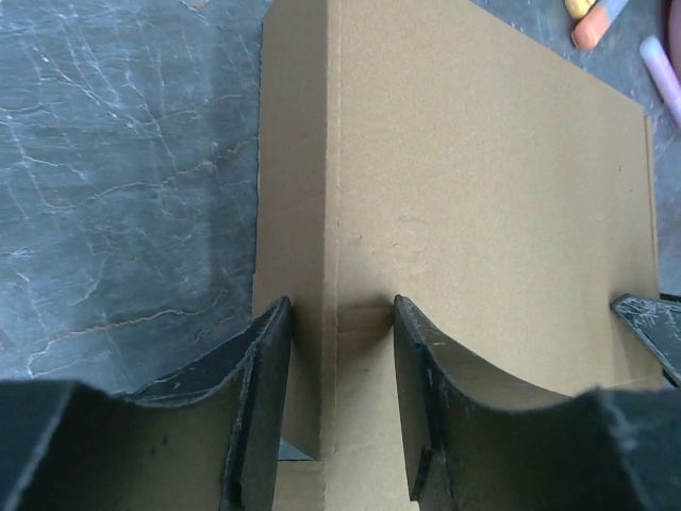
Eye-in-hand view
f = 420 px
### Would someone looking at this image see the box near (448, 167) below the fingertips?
No.

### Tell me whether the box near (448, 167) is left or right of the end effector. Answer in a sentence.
The box near (448, 167) lies to the gripper's right.

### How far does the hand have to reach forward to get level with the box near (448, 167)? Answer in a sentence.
The along-axis distance from the fingertips to the box near (448, 167) works out to 6 centimeters.

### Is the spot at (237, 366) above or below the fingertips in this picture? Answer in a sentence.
In the picture, the spot at (237, 366) is below the fingertips.

